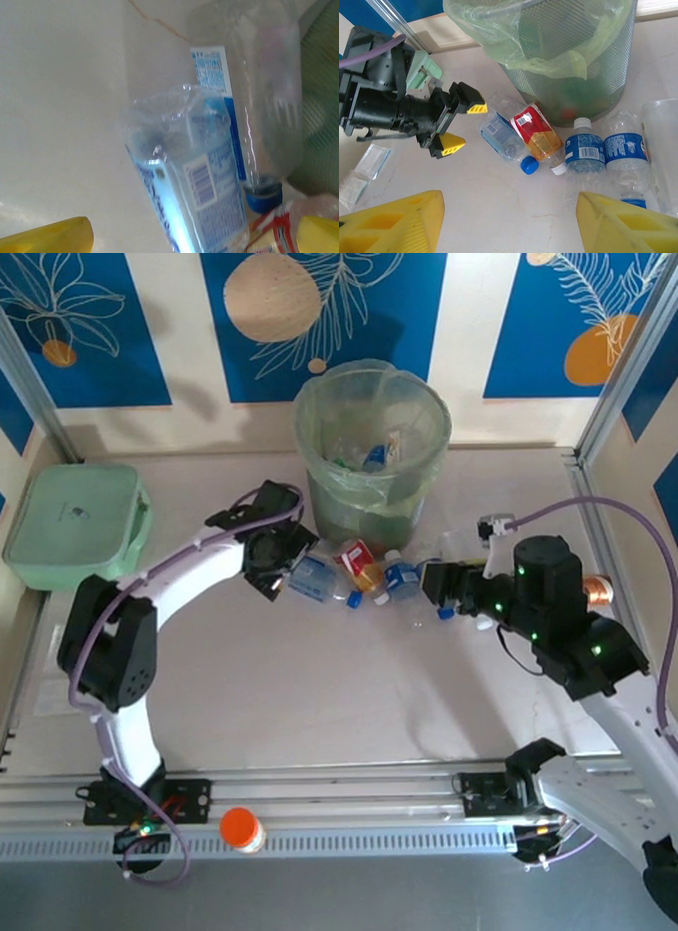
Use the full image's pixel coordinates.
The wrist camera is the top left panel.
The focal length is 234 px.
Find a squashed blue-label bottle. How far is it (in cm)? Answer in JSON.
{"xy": [189, 194], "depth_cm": 12.4}
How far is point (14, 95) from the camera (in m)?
0.123
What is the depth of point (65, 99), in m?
0.134
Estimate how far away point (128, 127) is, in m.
0.152
